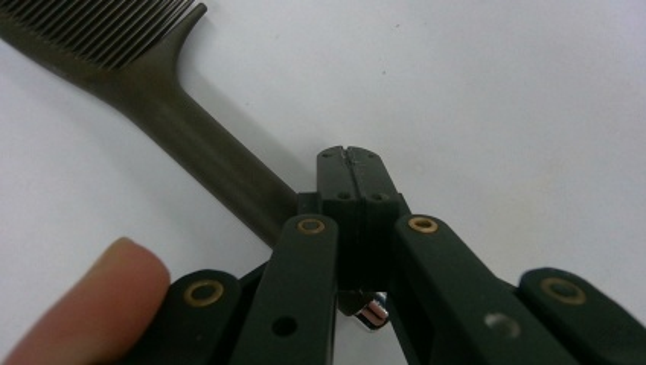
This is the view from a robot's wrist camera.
Is the handle seen at (206,145) in excess of 0.2 m from the lens? -> nope
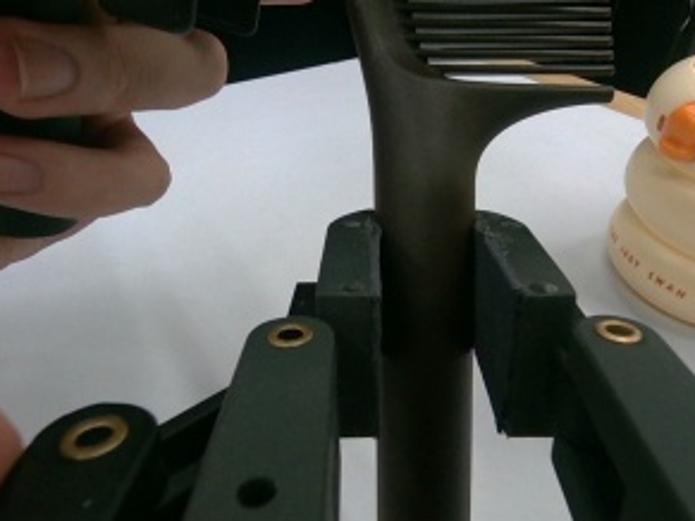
Is the dark comb seen at (423,161) in excess of 0.07 m from the lens? -> yep
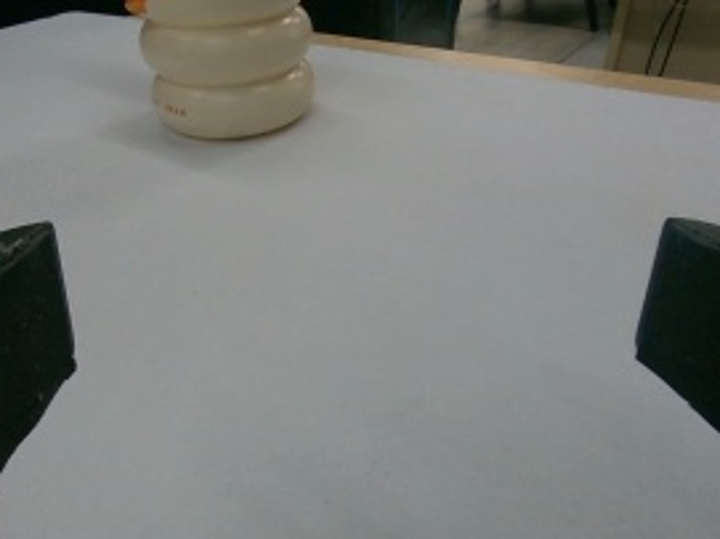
Is the holder seen at (224,35) in excess of 0.6 m from the lens? -> nope
